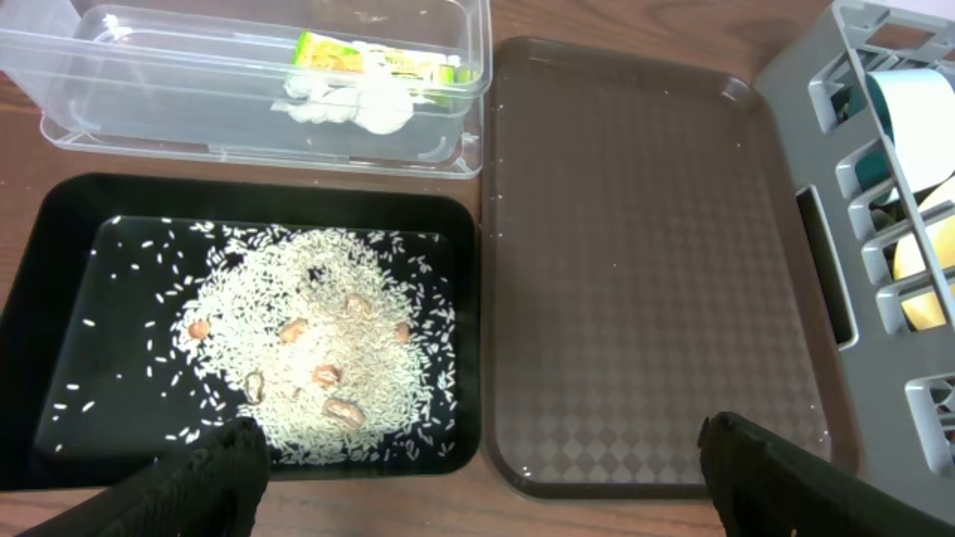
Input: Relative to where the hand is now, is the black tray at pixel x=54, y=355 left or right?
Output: left
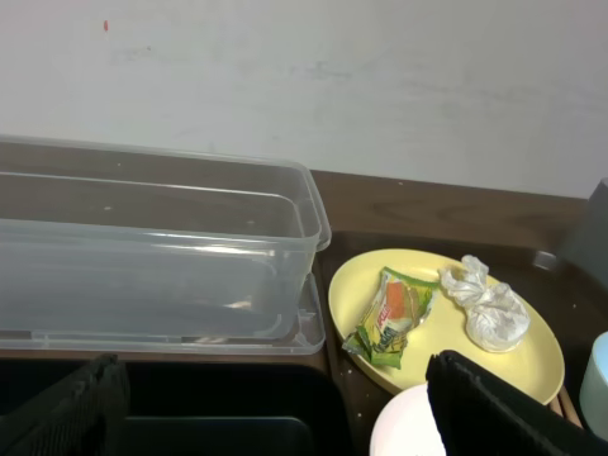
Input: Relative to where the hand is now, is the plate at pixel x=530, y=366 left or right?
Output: right
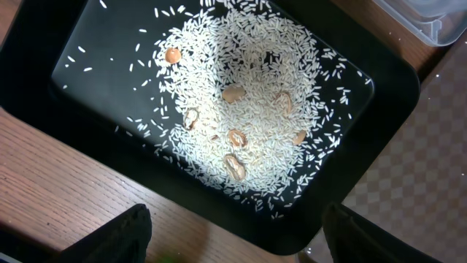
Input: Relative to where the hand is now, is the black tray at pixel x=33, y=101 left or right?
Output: left
